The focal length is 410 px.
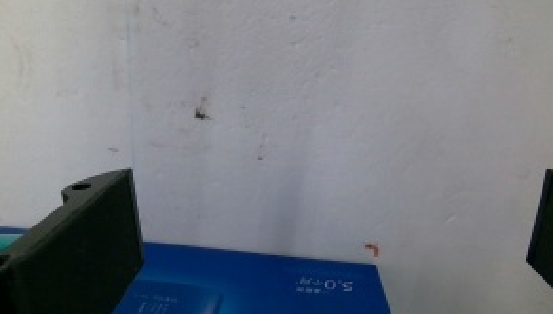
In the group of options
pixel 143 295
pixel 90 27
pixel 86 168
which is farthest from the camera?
pixel 86 168

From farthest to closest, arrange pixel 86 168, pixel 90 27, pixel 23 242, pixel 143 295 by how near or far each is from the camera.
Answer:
pixel 86 168 > pixel 90 27 > pixel 143 295 > pixel 23 242

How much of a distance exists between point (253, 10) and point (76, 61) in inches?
4.08

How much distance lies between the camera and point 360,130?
0.791 feet

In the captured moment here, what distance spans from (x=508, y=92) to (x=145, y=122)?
210 millimetres

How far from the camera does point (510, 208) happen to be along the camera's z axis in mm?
249

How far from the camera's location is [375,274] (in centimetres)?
25.1

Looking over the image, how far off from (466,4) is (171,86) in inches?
6.60

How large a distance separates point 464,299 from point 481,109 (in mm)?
130

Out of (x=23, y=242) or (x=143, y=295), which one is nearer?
(x=23, y=242)

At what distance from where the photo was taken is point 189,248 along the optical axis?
0.27 metres

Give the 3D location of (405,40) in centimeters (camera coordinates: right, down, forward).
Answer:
(7.1, -6.3, 22.6)

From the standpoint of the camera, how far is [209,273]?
239mm

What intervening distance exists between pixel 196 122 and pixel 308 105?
0.217 ft

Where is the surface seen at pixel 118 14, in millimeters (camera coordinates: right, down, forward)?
(-85, -77, 231)

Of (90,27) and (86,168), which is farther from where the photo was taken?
(86,168)

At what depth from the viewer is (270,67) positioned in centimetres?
23.4

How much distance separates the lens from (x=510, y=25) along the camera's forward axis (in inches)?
8.67

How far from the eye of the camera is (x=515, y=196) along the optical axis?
0.810 ft

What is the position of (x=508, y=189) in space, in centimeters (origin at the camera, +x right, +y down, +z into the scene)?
(14.3, 2.0, 24.6)

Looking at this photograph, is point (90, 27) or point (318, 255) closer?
point (90, 27)

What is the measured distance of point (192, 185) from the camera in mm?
256

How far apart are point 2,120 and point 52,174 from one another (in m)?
0.04
